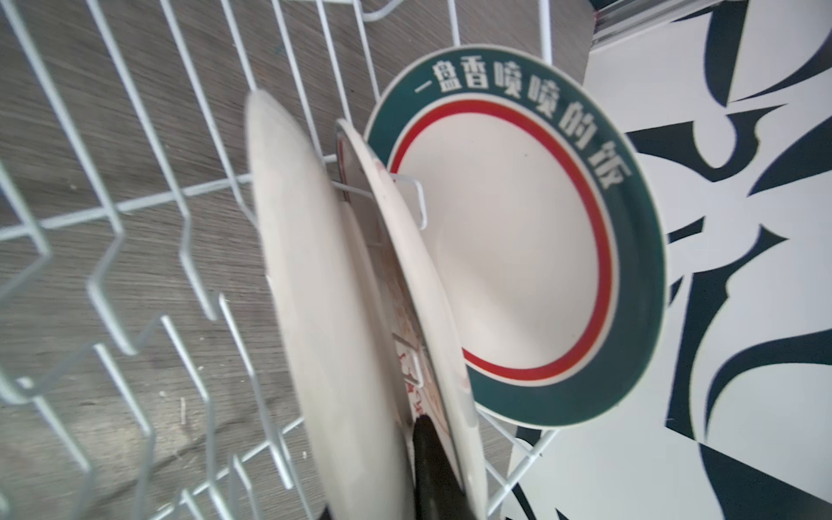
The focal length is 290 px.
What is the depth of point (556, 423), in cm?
12.8
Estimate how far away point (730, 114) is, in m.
0.315
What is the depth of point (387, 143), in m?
0.149
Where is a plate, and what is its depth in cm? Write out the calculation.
Pixel: (590, 241)
Opposite edges: (458, 47), (610, 406)
Size in pixels = √((610 - 458)² + (406 - 47)²) = 390 px
True size ≈ 14.7 cm
Depth = focal length · true size / size in pixels = 290 · 14.7 / 390 = 10.9 cm
